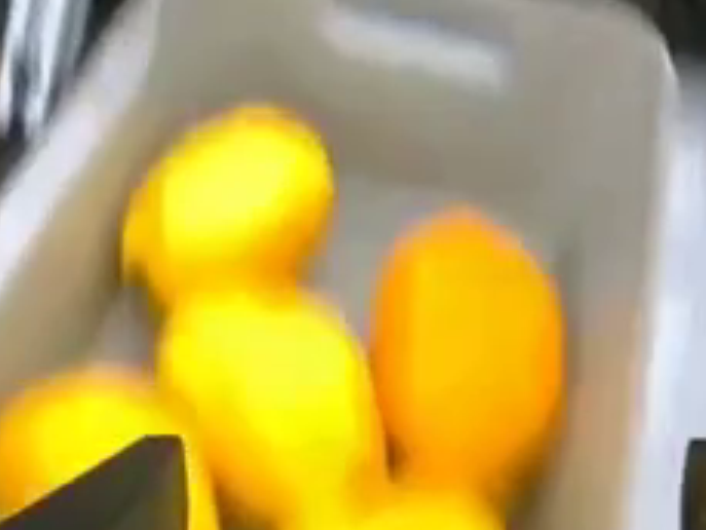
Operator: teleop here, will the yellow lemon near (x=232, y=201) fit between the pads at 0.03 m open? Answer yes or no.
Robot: No.
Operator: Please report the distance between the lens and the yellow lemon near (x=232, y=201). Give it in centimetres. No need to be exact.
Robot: 26 cm.
